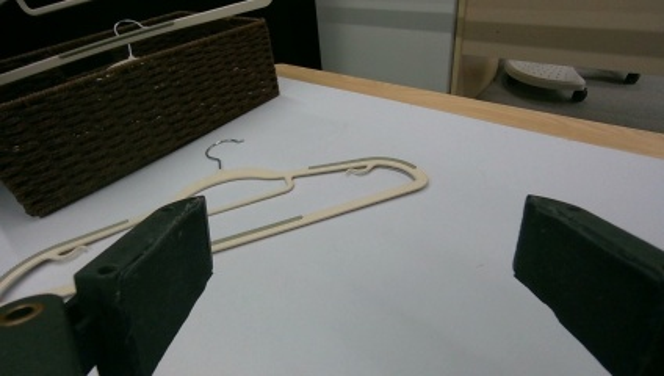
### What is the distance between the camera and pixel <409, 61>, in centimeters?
Approximately 153.0 cm.

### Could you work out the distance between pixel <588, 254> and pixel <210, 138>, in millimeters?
About 480 mm.

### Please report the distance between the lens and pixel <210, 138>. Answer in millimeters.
Pixel <210, 138> sits about 487 mm away.

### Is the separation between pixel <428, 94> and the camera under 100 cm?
Yes.

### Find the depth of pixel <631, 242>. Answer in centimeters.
Around 6.9 cm.

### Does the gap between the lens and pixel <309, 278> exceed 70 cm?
No.

